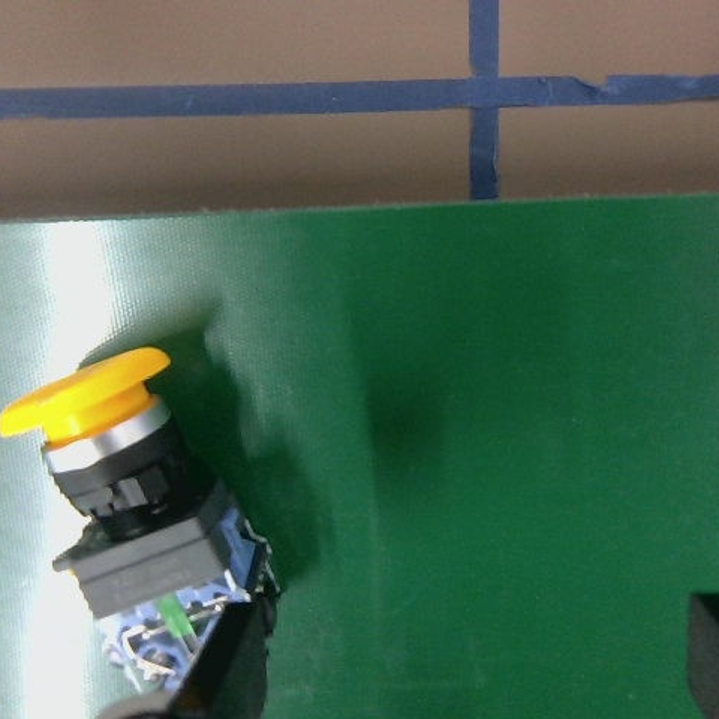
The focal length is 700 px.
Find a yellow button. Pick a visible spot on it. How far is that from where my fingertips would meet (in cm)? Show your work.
Where the fingertips would meet: pixel (470, 610), depth ~ 16.0 cm
Yellow button: pixel (105, 393), depth ~ 16.0 cm
Ahead = object depth - fingertip depth = 16.0 - 16.0 = 0.0 cm
Right of the fingertips ~ -8.4 cm
Down from the fingertips ~ -5.0 cm
Total distance = sqrt(ahead**2 + right**2 + down**2) = sqrt(0.0**2 + (-8.4)**2 + (-5.0)**2) = 9.8 cm
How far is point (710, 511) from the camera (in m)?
0.191
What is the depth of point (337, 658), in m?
0.193
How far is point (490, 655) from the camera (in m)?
0.194
